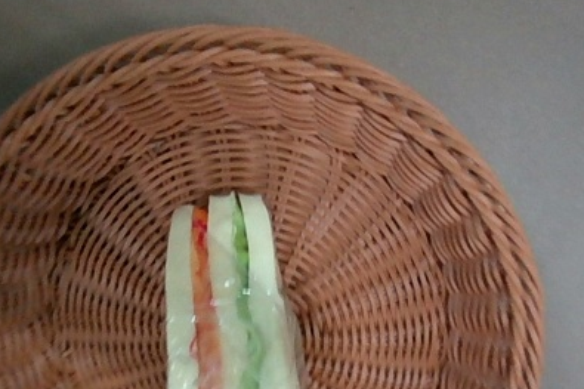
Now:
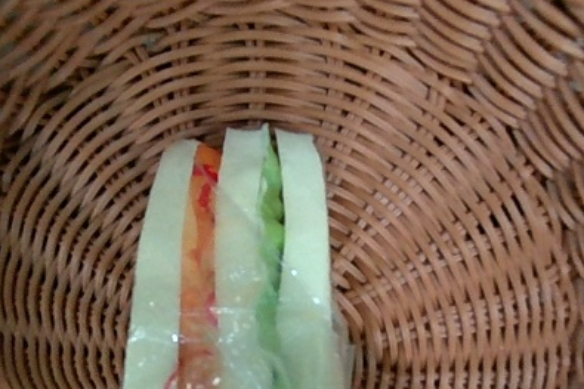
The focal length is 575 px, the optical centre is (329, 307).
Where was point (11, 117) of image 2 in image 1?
[74, 201]
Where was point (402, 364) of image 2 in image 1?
[336, 331]
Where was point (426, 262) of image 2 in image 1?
[342, 264]
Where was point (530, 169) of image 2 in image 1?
[400, 199]
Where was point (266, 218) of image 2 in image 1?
[237, 248]
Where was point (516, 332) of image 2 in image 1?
[407, 303]
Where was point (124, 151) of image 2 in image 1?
[147, 214]
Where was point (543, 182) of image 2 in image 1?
[410, 207]
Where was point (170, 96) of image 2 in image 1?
[172, 178]
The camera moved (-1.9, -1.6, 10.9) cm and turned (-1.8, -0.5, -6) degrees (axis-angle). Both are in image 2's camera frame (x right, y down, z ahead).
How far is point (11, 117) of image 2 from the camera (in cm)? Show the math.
Match in image 1: (74, 201)
Lens distortion: small
Corrected for the turn = (74, 201) rotated by (1.8, 0.5, 6) degrees = (92, 157)
Shift in x = 92 − 11 = 81 px
Pixels from centre = 92 − 329 = -237 px
Depth = (focal length × move right − pixels from centre × move ahead) ÷ shift = (575 × (-1.9) − (-237) × 10.9) ÷ 81 = (-1092.5 − (-2583.3)) ÷ 81 = 1490.8 ÷ 81 = 18.4 cm
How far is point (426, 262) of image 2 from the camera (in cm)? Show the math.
Match in image 1: (342, 264)
Lens distortion: small
Corrected for the turn = (342, 264) rotated by (1.8, 0.5, 6) degrees = (352, 248)
Shift in x = 352 − 426 = -74 px
Pixels from centre = 352 − 329 = 23 px
Depth = (focal length × move right − pixels from centre × move ahead) ÷ shift = (575 × (-1.9) − 23 × 10.9) ÷ (-74) = (-1092.5 − 250.7) ÷ (-74) = -1343.2 ÷ (-74) = 18.2 cm
